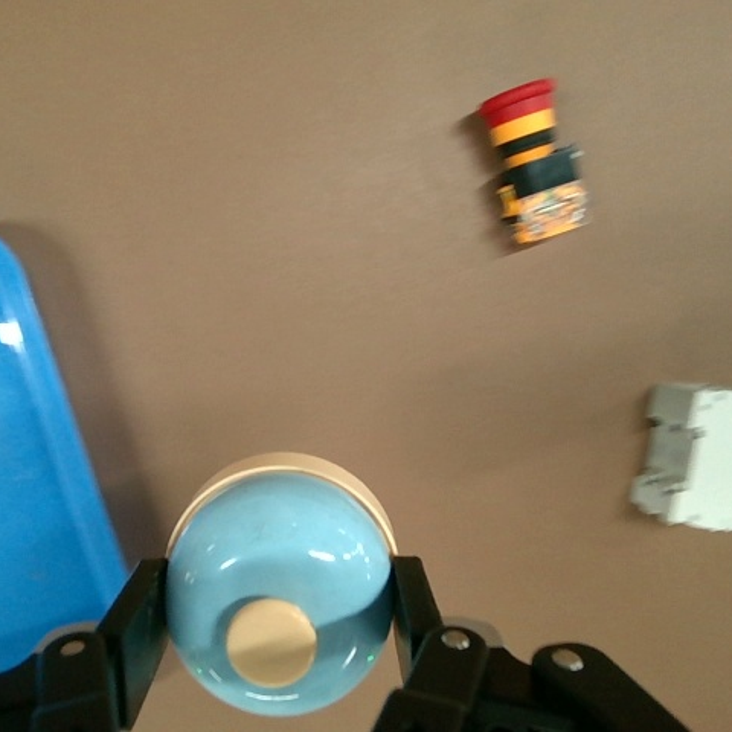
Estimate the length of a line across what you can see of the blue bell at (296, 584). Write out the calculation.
Physical size ≈ 5.2 cm
Edge pixels: (168, 579), (389, 589)
Size in pixels = sqrt((389 - 168)^2 + (589 - 579)^2) = 221 px
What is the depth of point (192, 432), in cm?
32.3
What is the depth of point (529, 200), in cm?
30.1
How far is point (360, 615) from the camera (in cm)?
13.4
